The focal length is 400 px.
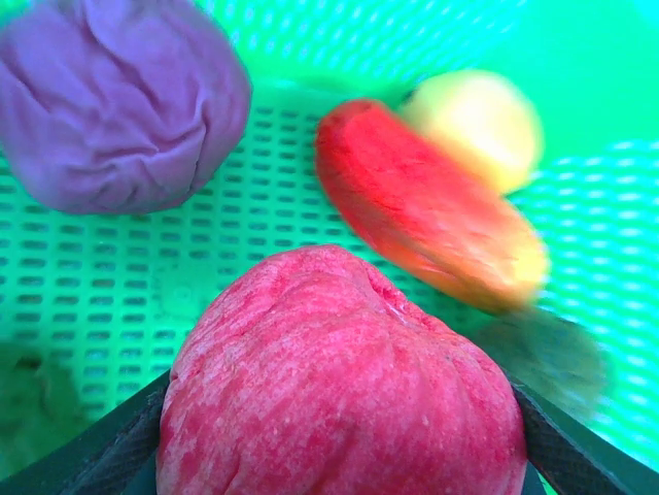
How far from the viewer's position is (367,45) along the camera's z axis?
0.547 ft

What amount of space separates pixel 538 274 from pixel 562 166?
53 mm

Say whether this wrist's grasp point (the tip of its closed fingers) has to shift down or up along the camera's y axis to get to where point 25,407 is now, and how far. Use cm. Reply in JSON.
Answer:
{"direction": "down", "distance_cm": 2.3}

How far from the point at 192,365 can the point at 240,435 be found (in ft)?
0.07

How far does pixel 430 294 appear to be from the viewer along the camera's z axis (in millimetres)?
199

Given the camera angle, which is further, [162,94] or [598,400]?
[598,400]

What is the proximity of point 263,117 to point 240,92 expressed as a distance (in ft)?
0.20

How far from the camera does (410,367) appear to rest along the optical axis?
70 mm

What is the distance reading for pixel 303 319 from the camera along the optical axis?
76 mm

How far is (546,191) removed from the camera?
0.622ft

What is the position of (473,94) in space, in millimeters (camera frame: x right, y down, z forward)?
(61, -65, 168)

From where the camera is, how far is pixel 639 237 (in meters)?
0.16

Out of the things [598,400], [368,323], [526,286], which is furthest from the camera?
[526,286]

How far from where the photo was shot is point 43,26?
99 mm

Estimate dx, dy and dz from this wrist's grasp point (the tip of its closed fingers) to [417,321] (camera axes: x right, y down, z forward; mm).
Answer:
(20, -16, 2)

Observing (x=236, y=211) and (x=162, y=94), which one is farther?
(x=236, y=211)

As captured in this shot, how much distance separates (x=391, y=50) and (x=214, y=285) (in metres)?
0.12

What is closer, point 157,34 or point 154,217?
point 157,34

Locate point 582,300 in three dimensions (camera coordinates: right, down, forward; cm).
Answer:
(11.1, 2.2, 17.4)

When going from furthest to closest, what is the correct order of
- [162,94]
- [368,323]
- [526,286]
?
[526,286]
[162,94]
[368,323]

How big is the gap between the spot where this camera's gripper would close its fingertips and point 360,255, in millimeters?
100

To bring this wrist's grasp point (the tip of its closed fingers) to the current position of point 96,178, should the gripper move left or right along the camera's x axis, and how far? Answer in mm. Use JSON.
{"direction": "left", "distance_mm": 63}

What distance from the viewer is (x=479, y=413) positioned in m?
0.07

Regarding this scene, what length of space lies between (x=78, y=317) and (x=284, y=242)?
0.279 ft

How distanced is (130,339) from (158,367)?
0.050 ft

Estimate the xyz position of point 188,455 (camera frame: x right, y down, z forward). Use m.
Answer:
(-0.021, 0.031, 0.061)

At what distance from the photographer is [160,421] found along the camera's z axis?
74 mm
